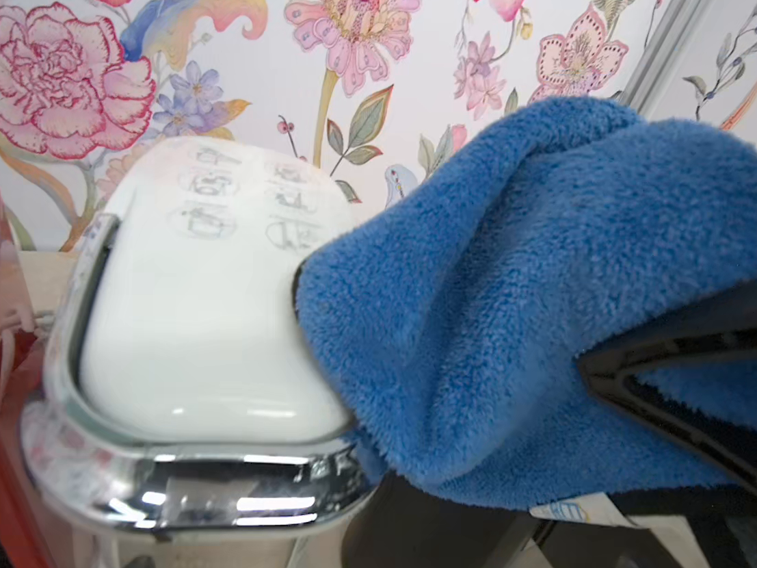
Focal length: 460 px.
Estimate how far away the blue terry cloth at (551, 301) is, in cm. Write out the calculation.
True size ≈ 10.4 cm
Endpoints: (452, 498), (642, 122)
Size in the image = √((642 − 452)² + (498 − 122)²) = 421 px
Depth = focal length × true size / size in the image = 460 × 10.4 / 421 = 11.4 cm
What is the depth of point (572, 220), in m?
0.107
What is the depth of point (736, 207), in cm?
8.9
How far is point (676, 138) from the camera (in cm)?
9.7
